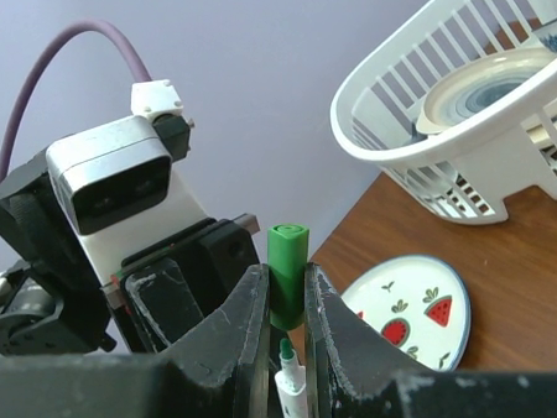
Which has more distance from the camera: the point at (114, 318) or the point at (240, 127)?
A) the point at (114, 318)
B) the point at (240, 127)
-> B
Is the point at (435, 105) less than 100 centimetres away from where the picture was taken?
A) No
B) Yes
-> B
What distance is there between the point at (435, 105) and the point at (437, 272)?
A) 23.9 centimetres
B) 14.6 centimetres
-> A
